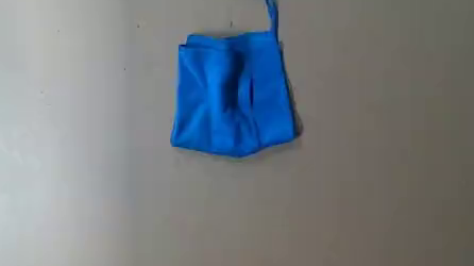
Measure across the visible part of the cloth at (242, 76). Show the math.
Actual size ≈ 13.8 cm
Edges: (178, 86), (284, 70)
Apparent size = √((284 − 178)² + (86 − 70)²) = 107 px
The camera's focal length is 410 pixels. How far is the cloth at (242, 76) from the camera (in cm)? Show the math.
Depth = focal length × actual size / apparent size = 410 × 13.8 / 107 = 52.9 cm
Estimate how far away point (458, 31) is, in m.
0.521
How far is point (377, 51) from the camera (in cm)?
52.8
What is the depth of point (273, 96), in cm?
53.5
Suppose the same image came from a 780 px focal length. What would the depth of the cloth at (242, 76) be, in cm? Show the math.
Depth = focal length × actual size / apparent size = 780 × 13.8 / 107 = 100.6 cm
